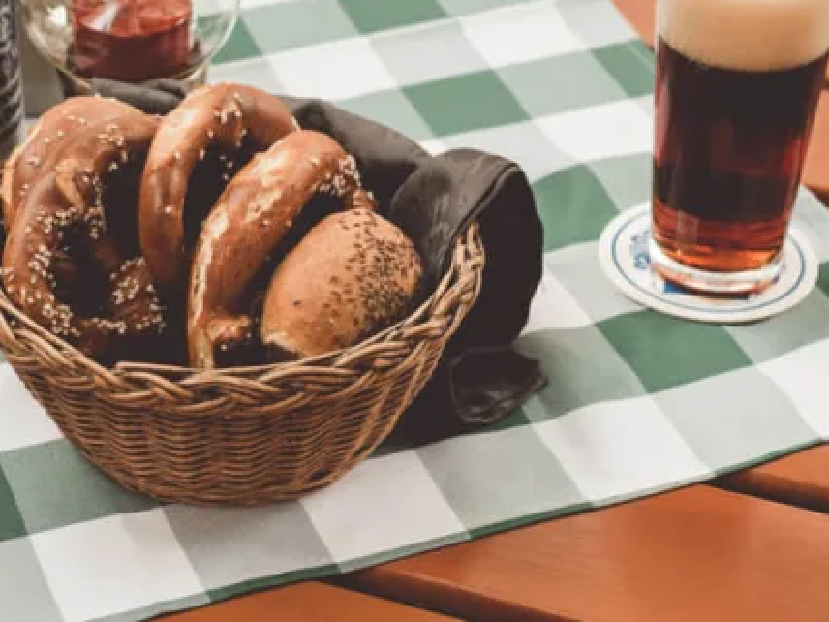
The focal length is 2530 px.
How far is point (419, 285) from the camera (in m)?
1.06
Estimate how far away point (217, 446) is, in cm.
102.5
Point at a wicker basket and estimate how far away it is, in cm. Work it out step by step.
Position in the image: (217, 405)
Opposite edges: (16, 371), (407, 405)
Apparent size = √((407 - 16)² + (405 - 371)²) = 392 px
Physical size ≈ 15.9 cm
Depth = focal length × physical size / apparent size = 2530 × 15.9 / 392 = 102.6 cm
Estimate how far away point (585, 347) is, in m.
1.16
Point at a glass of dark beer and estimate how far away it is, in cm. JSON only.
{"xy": [738, 74], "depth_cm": 113.7}
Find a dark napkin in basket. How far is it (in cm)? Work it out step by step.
Position in the image: (436, 231)
Opposite edges: (181, 84), (541, 386)
Apparent size = √((541 - 181)² + (386 - 84)²) = 470 px
Physical size ≈ 21.0 cm
Depth = focal length × physical size / apparent size = 2530 × 21.0 / 470 = 113.0 cm
